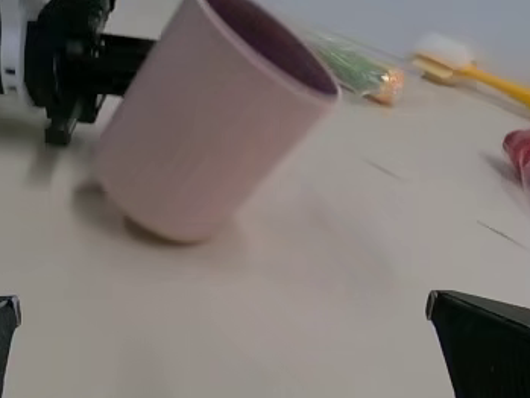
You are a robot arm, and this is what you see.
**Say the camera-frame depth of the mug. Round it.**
about 25 centimeters

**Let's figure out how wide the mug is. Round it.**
about 7 centimeters

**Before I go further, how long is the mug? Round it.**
about 11 centimeters

